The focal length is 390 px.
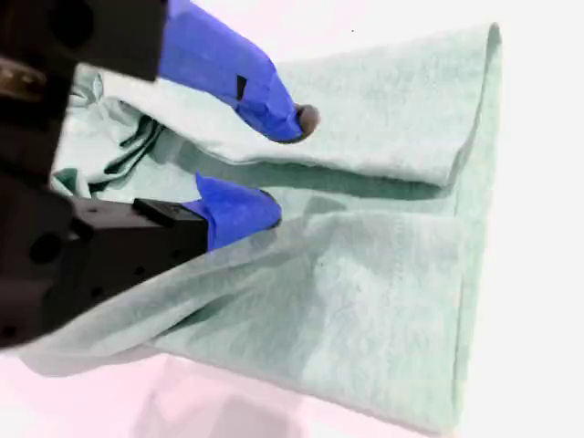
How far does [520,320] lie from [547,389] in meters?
0.02

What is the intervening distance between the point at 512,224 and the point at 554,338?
0.04m

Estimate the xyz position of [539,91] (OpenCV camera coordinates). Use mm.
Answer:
(86, -50, 153)

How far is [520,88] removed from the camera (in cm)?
15.7

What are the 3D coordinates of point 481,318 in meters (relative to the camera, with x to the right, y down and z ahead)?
(0.052, 0.037, 0.123)

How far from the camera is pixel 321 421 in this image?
0.14 metres

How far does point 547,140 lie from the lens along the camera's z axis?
0.14 metres

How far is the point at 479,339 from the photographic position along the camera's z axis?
4.75 inches

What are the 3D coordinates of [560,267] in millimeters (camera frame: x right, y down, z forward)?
(77, 19, 125)

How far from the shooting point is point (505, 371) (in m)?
0.12

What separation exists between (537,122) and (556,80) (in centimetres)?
2.1

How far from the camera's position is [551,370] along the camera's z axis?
11.5 cm

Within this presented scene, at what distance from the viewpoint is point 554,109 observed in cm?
14.8

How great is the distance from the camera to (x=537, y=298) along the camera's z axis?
0.407 ft

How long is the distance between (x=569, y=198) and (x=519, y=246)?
2.4 centimetres

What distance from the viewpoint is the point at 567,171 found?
0.14 m
